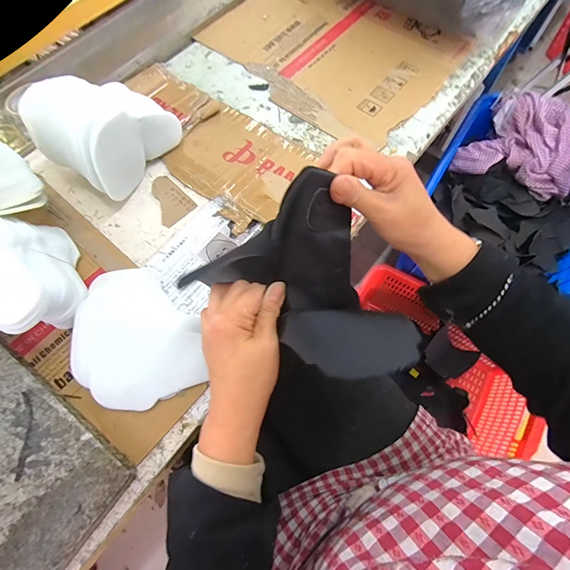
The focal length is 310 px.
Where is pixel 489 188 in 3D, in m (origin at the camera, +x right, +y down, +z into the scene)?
(0.701, -0.330, 1.077)

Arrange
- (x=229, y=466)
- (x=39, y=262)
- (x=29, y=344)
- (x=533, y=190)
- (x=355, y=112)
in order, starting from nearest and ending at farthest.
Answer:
(x=229, y=466) < (x=39, y=262) < (x=29, y=344) < (x=355, y=112) < (x=533, y=190)

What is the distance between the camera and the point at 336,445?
444mm

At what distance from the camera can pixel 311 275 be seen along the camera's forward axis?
10.83 inches

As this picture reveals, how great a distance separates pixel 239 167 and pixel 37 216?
328 millimetres

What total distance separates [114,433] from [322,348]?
306 mm

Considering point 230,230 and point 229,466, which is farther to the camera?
point 230,230

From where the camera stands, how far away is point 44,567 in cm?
31.3

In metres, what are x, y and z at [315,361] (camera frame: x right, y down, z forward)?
(0.022, 0.055, 0.227)

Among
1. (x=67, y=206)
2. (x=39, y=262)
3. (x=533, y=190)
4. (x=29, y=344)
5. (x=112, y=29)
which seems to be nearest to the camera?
(x=39, y=262)

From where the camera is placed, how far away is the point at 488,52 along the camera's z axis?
643mm

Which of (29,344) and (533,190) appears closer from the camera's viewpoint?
(29,344)

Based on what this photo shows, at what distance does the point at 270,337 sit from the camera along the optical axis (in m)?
0.271

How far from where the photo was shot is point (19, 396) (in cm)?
37.7

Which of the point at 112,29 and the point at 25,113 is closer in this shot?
the point at 25,113

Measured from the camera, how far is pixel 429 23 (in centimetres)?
63.5

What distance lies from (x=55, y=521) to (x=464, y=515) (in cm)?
38.9

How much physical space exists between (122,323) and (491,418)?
1.089 meters

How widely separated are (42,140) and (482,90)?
1.451 metres

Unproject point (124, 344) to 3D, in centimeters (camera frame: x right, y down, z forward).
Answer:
(-20.5, 7.5, 40.1)

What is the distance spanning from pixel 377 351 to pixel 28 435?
1.319 ft

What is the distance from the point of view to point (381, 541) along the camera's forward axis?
208 millimetres

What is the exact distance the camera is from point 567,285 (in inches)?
35.46
